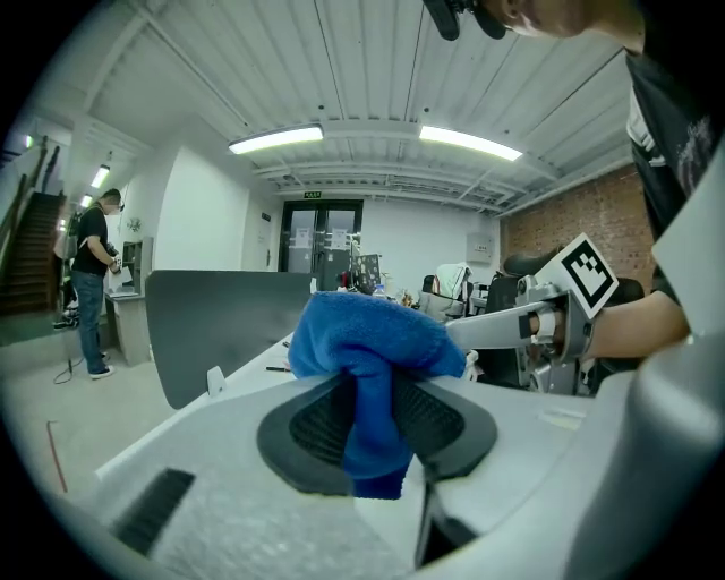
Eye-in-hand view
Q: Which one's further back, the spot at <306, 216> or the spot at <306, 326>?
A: spot at <306, 216>
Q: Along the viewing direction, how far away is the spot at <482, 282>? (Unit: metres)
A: 3.40
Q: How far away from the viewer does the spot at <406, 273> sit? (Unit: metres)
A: 3.51
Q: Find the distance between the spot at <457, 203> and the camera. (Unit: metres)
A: 3.09
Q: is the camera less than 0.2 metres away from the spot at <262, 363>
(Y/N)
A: N
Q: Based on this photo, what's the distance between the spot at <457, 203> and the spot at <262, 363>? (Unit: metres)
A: 3.93
